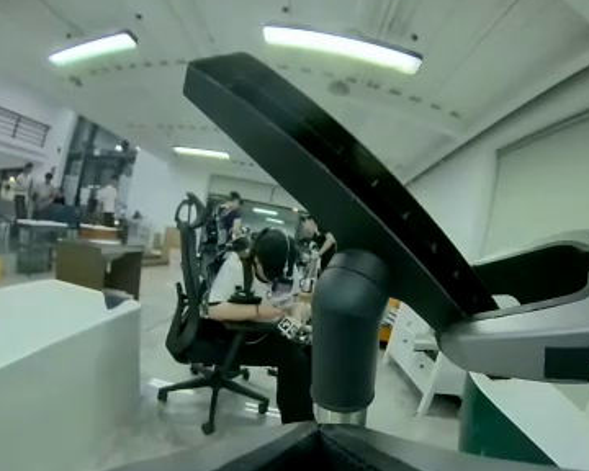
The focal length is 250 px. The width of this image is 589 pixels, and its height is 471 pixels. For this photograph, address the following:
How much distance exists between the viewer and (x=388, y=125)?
127.75 inches

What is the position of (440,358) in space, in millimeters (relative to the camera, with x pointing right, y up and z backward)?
(1041, -829, -1412)

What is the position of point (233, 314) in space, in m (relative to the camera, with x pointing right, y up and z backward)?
(-0.271, -0.335, -1.021)

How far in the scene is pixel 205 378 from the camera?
1.20 m

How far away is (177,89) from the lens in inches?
130.01

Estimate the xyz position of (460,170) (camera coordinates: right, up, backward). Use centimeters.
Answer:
(200.8, 89.6, -275.4)

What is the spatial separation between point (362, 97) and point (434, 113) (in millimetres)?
827

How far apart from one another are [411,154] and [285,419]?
4.10m

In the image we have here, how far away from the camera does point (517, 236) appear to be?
5.660 feet

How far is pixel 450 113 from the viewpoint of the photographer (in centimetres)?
250.0

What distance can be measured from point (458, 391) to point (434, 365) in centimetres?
33.2

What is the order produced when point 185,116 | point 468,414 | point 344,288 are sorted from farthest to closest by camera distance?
point 185,116, point 468,414, point 344,288

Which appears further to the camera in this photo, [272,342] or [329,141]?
[272,342]

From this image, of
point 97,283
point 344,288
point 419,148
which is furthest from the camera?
point 419,148

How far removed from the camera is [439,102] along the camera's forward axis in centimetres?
240.5

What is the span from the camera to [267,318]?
1.06 m

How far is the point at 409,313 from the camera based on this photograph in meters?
2.13

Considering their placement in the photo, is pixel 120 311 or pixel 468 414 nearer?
pixel 468 414

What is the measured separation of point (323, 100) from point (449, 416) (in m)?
3.65

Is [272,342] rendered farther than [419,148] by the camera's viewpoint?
No

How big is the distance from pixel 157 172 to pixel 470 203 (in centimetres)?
559.8

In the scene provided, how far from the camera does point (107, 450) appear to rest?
0.67 m

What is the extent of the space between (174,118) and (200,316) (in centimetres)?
438.4
